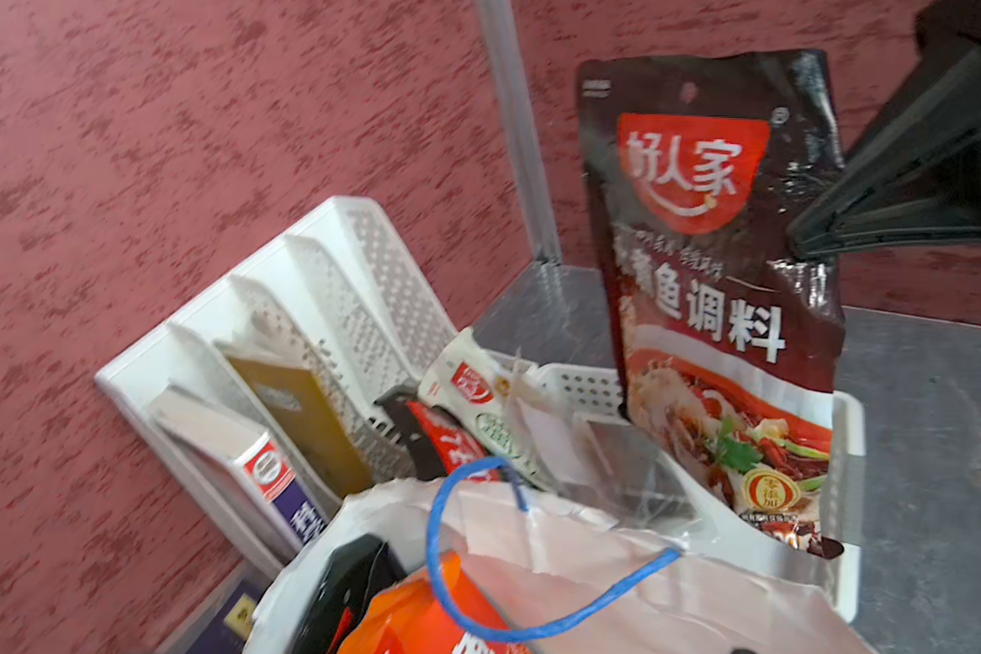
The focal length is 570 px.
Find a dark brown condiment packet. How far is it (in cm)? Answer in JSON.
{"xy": [719, 279], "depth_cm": 26.3}
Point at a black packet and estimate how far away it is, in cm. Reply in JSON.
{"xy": [327, 628], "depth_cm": 29.6}
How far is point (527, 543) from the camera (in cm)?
30.2
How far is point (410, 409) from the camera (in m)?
0.452
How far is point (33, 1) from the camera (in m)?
0.454
